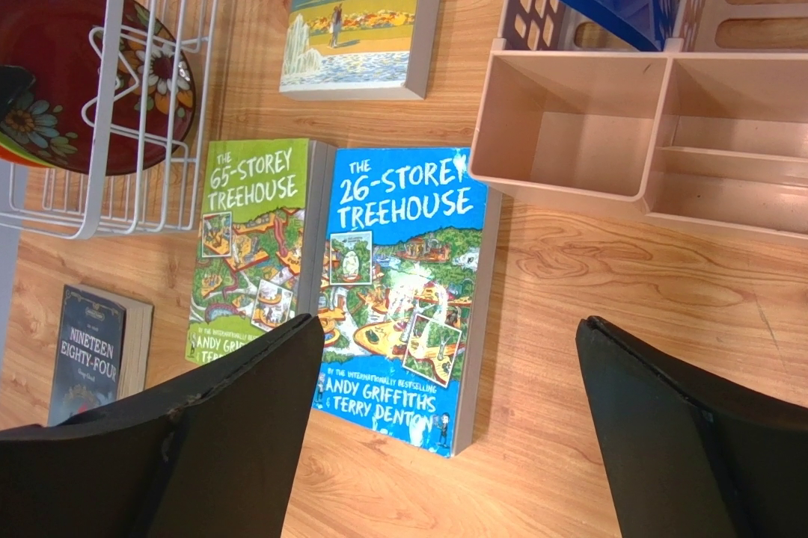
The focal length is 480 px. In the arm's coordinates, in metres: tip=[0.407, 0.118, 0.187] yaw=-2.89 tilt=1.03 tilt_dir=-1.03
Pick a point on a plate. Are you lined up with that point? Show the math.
Plate: at (34, 32)
Spot straight below the gripper: (568, 315)
Error right in the picture ≈ -0.380 m
Error up in the picture ≈ 0.222 m
Picture right, in the arm's axes = (cos(yaw), sin(yaw)) = (cos(-2.89), sin(-2.89)) = (-0.969, -0.249)
Picture up, in the arm's axes = (-sin(yaw), cos(yaw)) = (0.249, -0.969)
Move = error right * picture right + error up * picture up = -0.380 * (-0.969, -0.249) + 0.222 * (0.249, -0.969) = (0.423, -0.120) m
Target = tip + move = (0.407, 0.118) + (0.423, -0.120) = (0.830, -0.002) m
Distance to move = sqrt(0.423^2 + (-0.120)^2) = 0.440 m
Lined up (within 0.02 m)? 0.440 >= 0.02, so no
